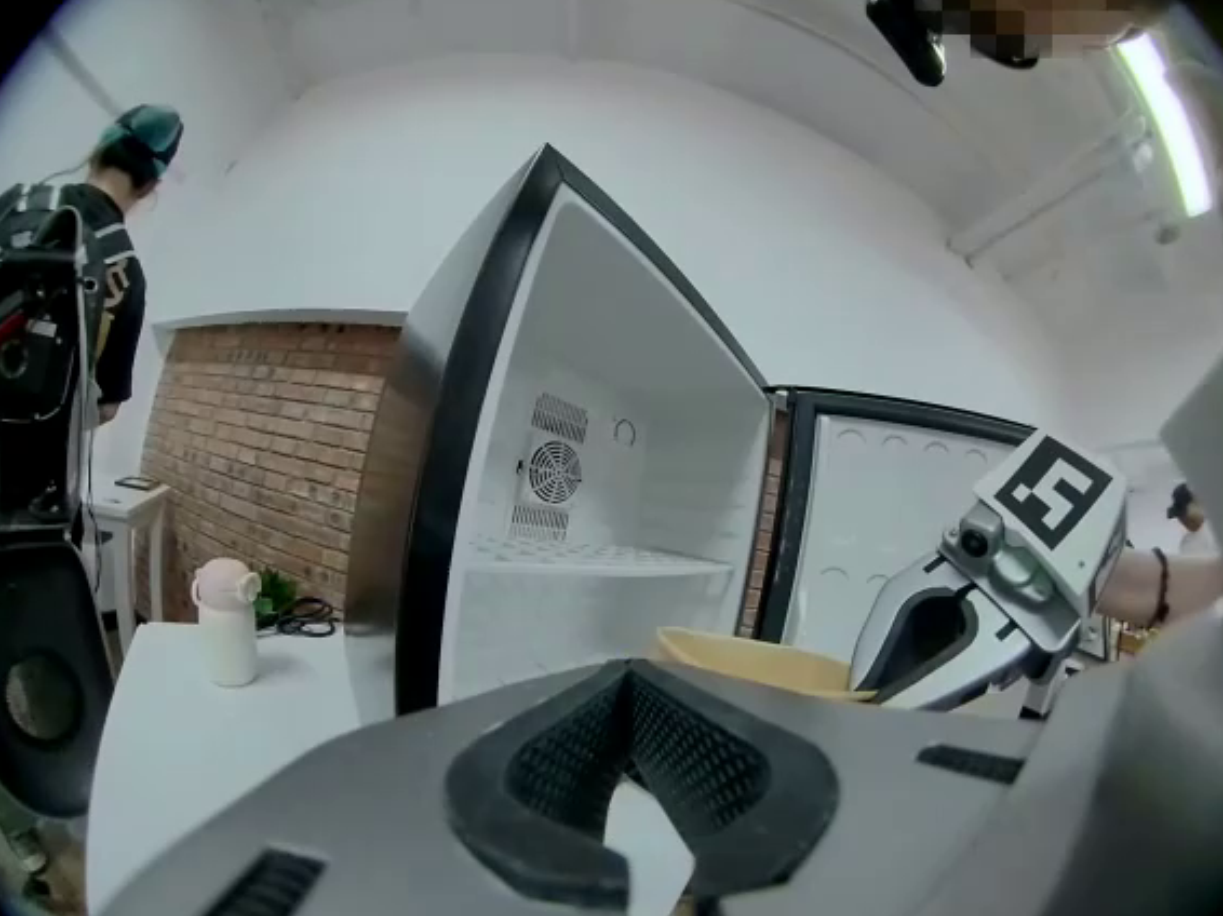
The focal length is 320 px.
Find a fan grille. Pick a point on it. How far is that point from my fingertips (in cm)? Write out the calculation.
Where the fingertips would meet: pixel (641, 639), depth ≈ 11.0 cm
Fan grille: pixel (556, 472), depth ≈ 41.6 cm
Ahead = object depth - fingertip depth = 41.6 - 11.0 = 30.6 cm
Right of the fingertips ≈ -8.9 cm
Down from the fingertips ≈ -7.6 cm
Total distance = √(ahead² + right² + down²) = √(30.6² + (-8.9)² + (-7.6)²) = 32.8 cm
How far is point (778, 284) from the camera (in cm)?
85.8
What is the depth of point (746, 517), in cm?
41.9
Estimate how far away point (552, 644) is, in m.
0.432
